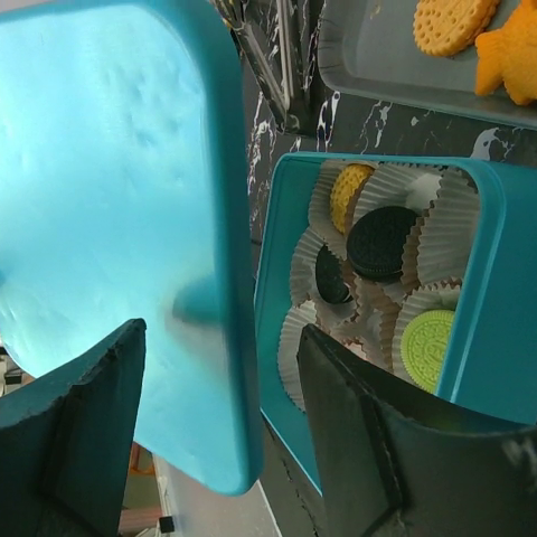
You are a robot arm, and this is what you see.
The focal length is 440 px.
> how far is the hand from the round orange cookie near (453, 24) at the finger tips
19.8 centimetres
